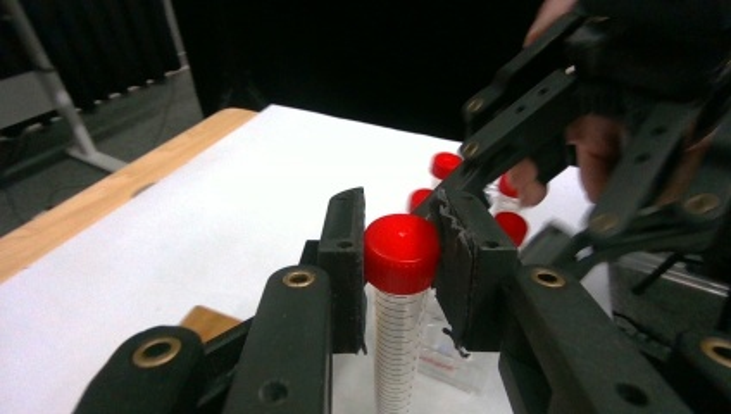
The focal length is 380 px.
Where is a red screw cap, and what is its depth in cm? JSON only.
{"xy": [402, 237], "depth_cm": 8.8}
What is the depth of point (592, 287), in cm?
33.6
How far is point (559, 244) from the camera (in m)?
0.109
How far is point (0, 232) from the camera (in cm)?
127.1
